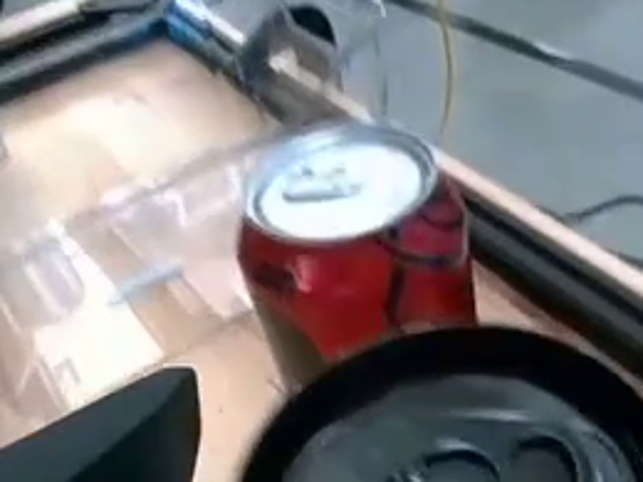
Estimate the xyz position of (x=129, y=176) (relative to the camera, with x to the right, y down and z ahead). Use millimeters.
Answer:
(-113, -38, 496)

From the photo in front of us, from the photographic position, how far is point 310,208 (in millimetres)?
217

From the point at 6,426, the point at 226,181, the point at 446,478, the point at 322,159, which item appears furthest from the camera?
the point at 226,181

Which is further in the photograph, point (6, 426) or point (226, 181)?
point (226, 181)

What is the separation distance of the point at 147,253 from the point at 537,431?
0.350 metres

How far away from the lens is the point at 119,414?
0.089 m

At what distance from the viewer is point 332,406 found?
0.112 m

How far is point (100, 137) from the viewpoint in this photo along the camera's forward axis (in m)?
0.545

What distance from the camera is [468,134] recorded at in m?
2.103

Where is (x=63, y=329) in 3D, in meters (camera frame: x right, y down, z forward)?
(-0.122, 0.043, 0.394)

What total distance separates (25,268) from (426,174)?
0.955 feet

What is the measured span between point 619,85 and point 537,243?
6.479 feet

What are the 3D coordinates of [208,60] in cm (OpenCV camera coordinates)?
(-7.9, -13.0, 59.5)

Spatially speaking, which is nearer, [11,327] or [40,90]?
[11,327]

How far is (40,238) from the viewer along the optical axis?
463 mm

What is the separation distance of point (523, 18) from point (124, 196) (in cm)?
233.4

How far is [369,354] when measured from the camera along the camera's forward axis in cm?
11.5

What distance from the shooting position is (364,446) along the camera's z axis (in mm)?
105

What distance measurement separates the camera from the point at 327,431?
0.359 feet

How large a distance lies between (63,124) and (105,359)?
25.1 cm

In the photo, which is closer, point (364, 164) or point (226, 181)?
point (364, 164)

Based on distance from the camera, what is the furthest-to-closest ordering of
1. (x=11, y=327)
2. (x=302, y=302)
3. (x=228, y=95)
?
(x=228, y=95), (x=11, y=327), (x=302, y=302)

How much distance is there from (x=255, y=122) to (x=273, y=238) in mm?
316
